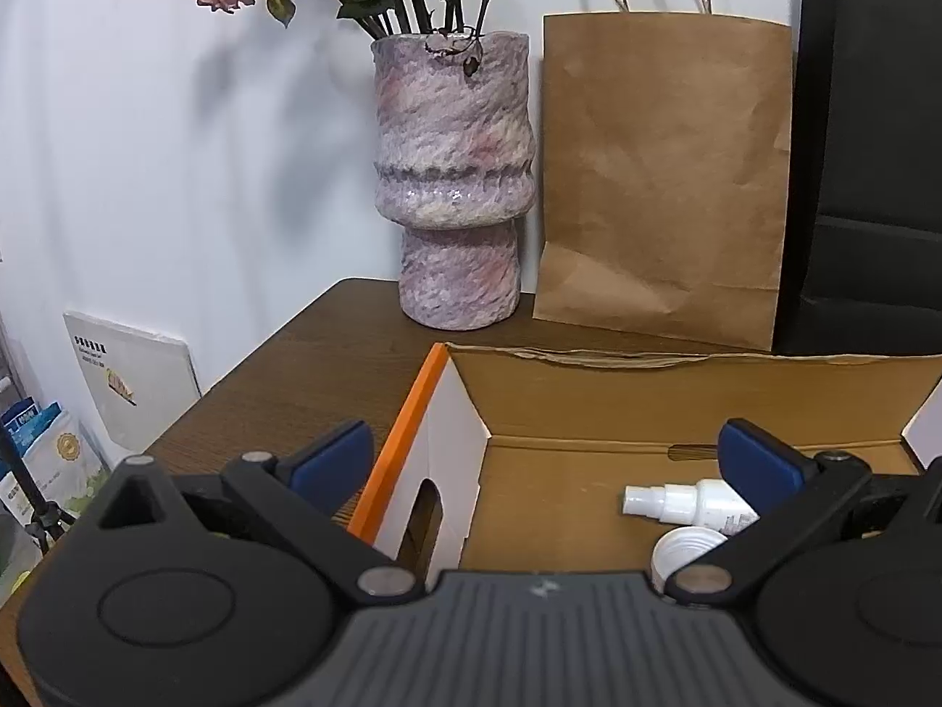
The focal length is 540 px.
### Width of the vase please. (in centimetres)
12.5

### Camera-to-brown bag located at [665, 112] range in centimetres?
40.2

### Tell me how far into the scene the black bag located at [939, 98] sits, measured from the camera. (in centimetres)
30.7

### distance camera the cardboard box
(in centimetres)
31.7

